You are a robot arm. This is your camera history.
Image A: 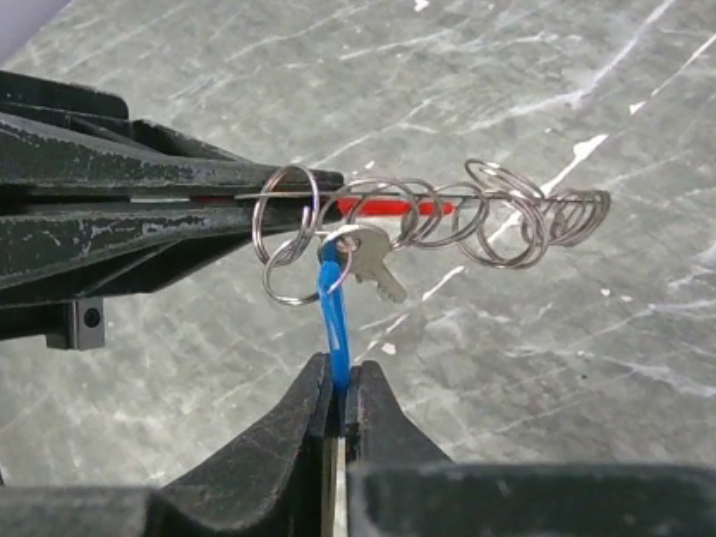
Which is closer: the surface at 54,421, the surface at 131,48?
the surface at 54,421
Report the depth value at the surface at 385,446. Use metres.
approximately 0.091 meters
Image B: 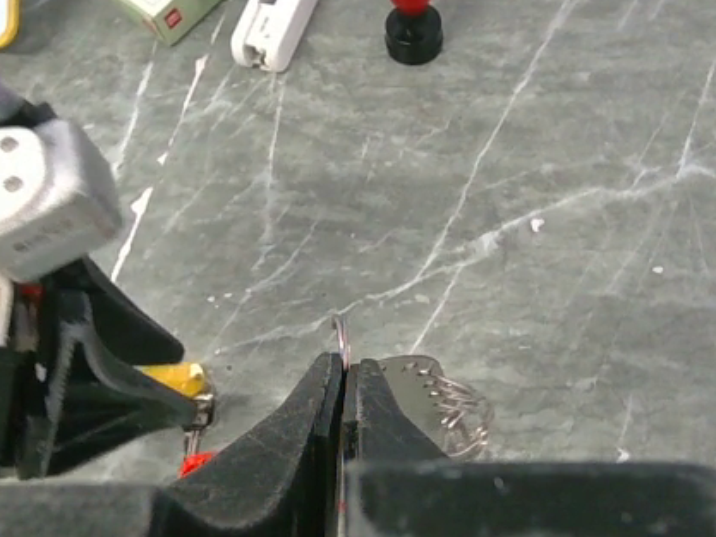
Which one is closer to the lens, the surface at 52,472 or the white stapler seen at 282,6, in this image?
the surface at 52,472
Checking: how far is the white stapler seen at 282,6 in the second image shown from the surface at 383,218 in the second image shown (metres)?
approximately 0.176 meters
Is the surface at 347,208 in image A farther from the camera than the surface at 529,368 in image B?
no
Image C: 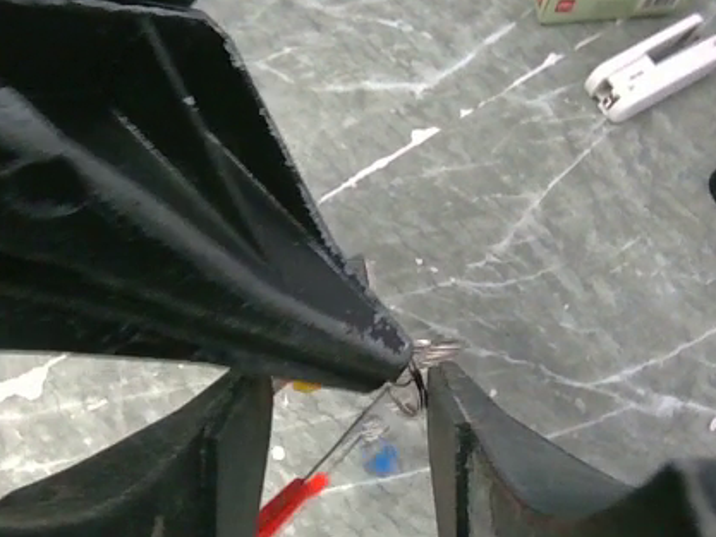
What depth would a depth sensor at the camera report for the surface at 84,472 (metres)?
approximately 0.086 meters
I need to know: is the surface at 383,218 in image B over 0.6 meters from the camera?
no
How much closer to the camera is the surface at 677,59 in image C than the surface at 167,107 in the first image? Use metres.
0.081 meters
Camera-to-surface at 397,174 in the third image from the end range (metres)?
approximately 0.434 meters
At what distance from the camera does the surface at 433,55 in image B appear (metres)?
approximately 0.482 meters
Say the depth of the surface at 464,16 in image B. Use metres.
approximately 0.497 meters
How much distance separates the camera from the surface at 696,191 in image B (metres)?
approximately 0.416 meters
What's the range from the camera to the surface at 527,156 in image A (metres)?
approximately 0.403 meters
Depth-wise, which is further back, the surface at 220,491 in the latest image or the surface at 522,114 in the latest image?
the surface at 522,114 in the latest image
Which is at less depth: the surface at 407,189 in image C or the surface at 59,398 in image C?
the surface at 59,398 in image C
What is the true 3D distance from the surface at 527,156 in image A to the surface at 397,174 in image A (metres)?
approximately 0.083 meters
